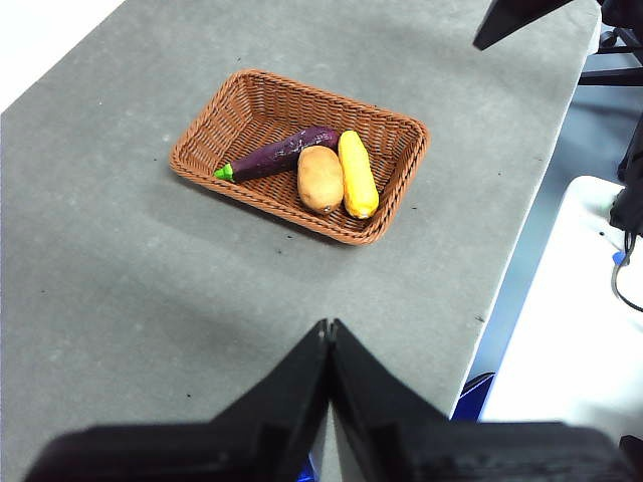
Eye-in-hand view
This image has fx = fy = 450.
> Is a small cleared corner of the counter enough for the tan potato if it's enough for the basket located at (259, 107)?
yes
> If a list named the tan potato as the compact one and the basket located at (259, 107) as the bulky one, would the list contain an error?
no
